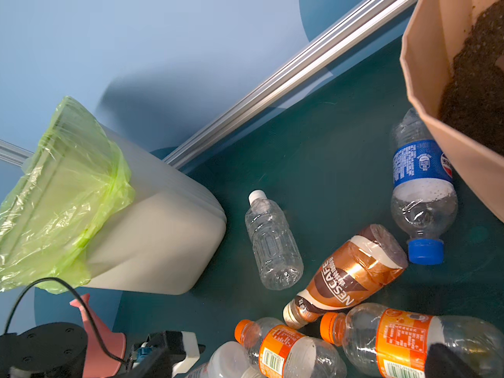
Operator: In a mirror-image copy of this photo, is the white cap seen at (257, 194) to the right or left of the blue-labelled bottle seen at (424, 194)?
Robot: Right
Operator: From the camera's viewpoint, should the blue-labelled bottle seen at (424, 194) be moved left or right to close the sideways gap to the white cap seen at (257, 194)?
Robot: Left
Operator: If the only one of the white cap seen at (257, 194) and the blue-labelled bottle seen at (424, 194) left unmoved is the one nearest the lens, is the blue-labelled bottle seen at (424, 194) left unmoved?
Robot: Yes
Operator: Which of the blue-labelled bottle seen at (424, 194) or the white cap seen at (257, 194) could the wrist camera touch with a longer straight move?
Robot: The white cap
